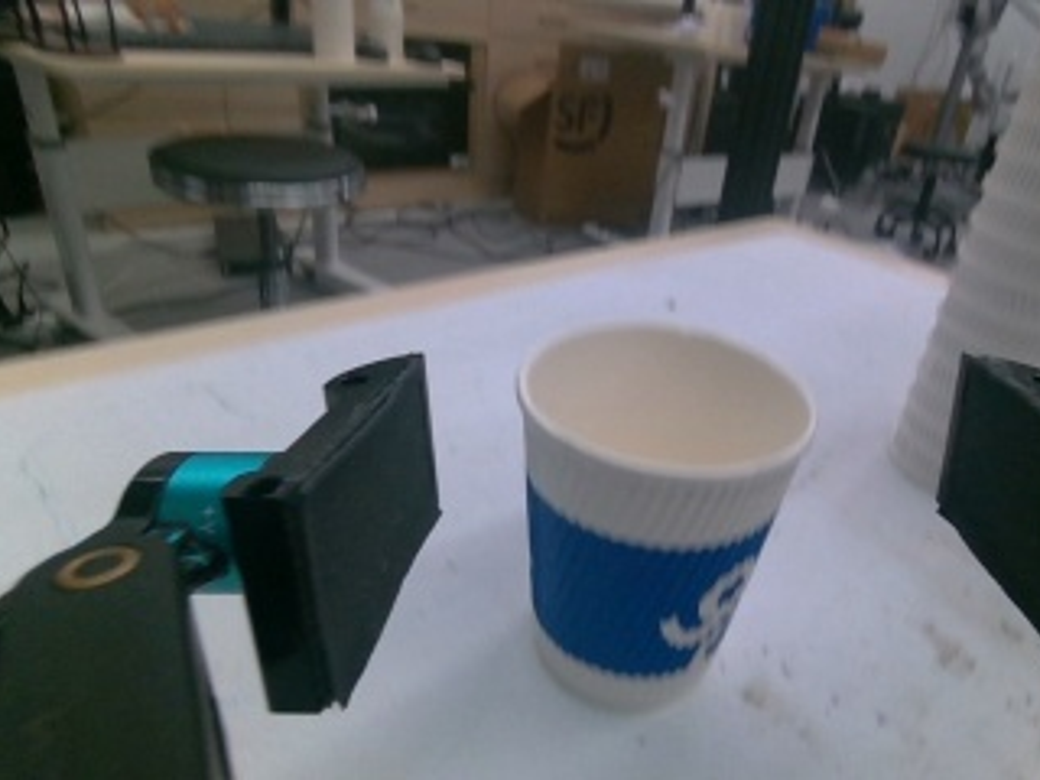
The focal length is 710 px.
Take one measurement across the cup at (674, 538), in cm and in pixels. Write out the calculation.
Actual size: about 10.6 cm
Endpoints: (660, 326), (684, 689)
Size in pixels = sqrt((684 - 660)^2 + (689 - 326)^2) = 364 px
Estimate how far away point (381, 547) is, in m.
0.088
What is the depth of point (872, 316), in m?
0.522
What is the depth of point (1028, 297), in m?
0.276
